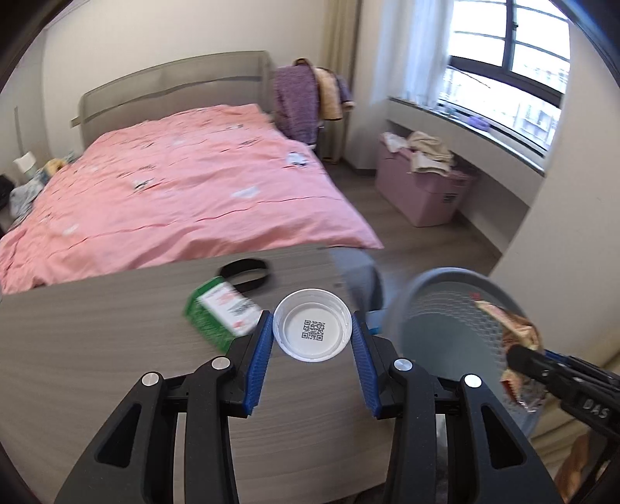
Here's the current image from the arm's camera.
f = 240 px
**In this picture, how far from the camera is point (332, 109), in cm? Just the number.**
122.0

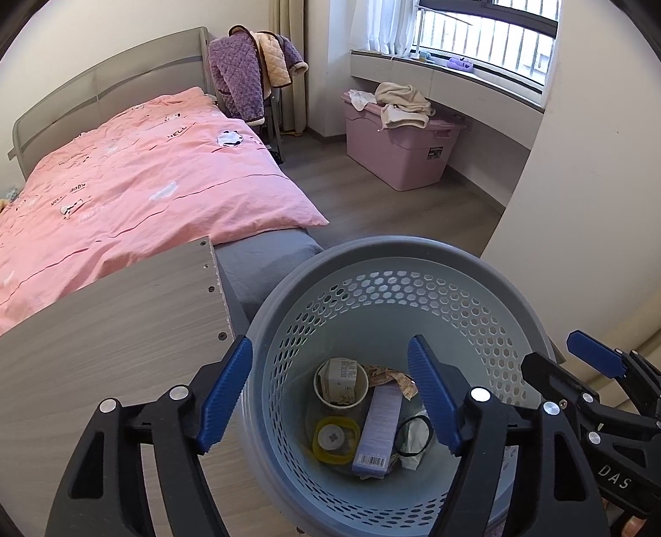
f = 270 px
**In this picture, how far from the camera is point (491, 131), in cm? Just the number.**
121.5

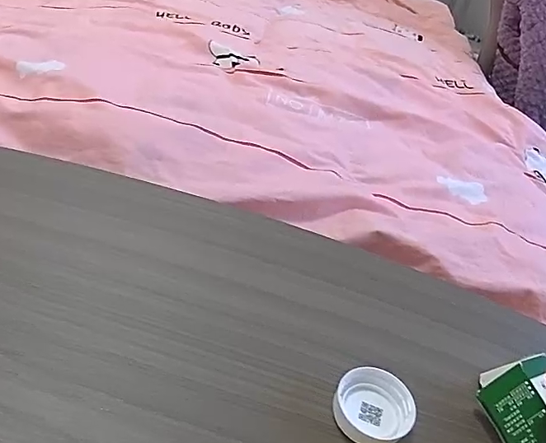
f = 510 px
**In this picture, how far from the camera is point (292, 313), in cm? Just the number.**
26.9

